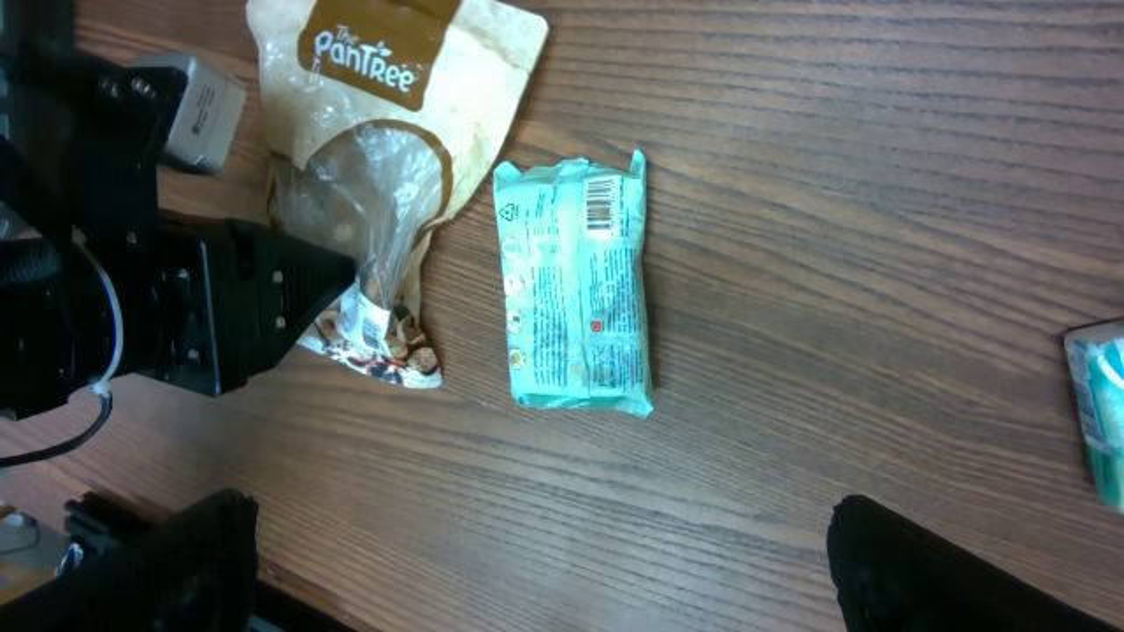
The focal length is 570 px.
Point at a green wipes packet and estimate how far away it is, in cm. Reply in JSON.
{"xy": [568, 204], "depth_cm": 27.3}
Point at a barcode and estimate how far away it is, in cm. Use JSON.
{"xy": [599, 186], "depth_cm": 26.8}
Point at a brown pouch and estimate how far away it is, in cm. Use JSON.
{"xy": [396, 76], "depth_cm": 28.6}
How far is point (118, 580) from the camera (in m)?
0.07
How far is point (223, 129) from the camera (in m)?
0.23
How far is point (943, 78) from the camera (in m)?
0.24
